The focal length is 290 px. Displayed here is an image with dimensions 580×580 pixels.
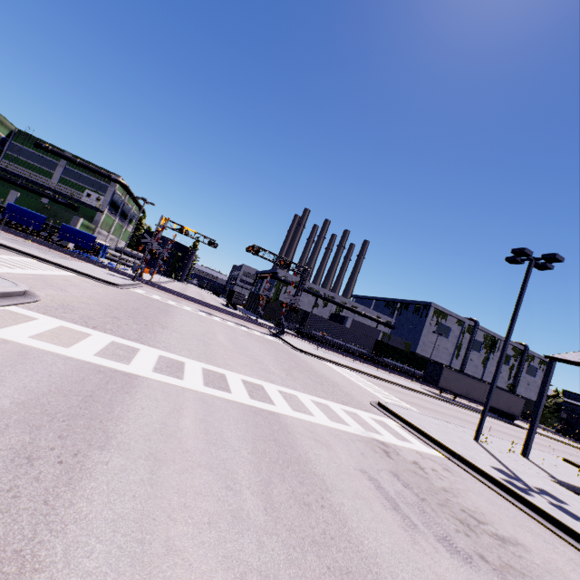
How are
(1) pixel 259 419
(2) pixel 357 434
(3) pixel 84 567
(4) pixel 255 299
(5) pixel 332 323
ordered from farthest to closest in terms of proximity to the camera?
(4) pixel 255 299 > (5) pixel 332 323 > (2) pixel 357 434 > (1) pixel 259 419 > (3) pixel 84 567

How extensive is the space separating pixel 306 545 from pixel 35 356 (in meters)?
6.16

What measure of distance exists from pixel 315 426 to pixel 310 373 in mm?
8621

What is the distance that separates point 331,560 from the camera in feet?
11.8

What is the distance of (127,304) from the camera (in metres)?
16.4

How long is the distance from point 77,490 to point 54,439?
103cm

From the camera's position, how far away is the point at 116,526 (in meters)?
2.97

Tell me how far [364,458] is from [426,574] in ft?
10.9

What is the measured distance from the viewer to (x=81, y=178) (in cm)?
5053

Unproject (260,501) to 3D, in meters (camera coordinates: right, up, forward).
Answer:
(-0.43, -3.06, 4.19)

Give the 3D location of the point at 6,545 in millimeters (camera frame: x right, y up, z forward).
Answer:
(-2371, -2136, 2428)

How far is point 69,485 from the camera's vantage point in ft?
10.6

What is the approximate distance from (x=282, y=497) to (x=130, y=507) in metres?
2.20

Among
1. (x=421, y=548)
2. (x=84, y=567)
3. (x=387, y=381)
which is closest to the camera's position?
(x=84, y=567)

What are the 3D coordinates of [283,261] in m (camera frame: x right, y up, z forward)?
(-0.81, 3.41, 34.62)

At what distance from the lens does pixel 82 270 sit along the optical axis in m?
21.9

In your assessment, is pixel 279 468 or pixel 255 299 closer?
pixel 279 468

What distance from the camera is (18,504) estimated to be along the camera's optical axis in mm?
2805

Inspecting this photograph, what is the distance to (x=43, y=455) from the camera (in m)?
3.51

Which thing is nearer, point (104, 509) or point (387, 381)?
point (104, 509)

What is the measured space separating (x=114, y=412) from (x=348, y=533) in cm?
421

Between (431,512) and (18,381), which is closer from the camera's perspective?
(18,381)

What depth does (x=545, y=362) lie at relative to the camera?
236 ft
